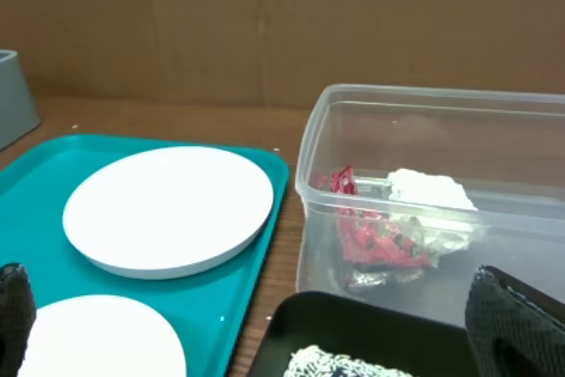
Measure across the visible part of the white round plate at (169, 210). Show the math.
Real span ≈ 17.8 cm
Opposite edges: (66, 233), (272, 192)
Apparent span = √((272 - 66)² + (233 - 192)²) = 210 px
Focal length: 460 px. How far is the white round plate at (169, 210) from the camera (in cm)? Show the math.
Distance from the camera = focal length · real span / apparent span = 460 · 17.8 / 210 = 39.0 cm
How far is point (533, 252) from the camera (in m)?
0.25
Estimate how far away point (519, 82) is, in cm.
54.5
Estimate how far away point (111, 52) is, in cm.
67.8
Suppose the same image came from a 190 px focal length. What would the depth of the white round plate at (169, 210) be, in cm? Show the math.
Distance from the camera = focal length · real span / apparent span = 190 · 17.8 / 210 = 16.1 cm
